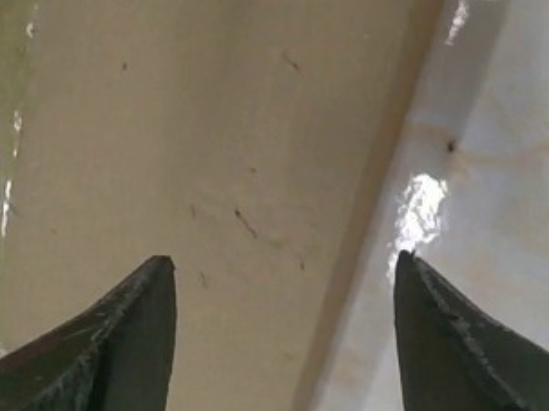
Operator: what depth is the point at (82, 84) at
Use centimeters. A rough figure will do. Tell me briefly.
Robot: In this image, the depth of the point at (82, 84) is roughly 21 centimeters.
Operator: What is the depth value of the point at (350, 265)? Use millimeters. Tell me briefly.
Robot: The camera sees the point at (350, 265) at a depth of 215 millimeters.
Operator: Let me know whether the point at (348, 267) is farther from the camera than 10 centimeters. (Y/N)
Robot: Y
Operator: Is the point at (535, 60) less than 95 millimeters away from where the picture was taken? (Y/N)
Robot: N
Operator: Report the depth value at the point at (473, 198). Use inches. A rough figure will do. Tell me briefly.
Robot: Relative to the camera, the point at (473, 198) sits at a depth of 8 inches.
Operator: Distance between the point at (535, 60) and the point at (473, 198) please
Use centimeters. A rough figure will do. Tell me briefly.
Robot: The Euclidean distance from the point at (535, 60) to the point at (473, 198) measures 4 centimeters.
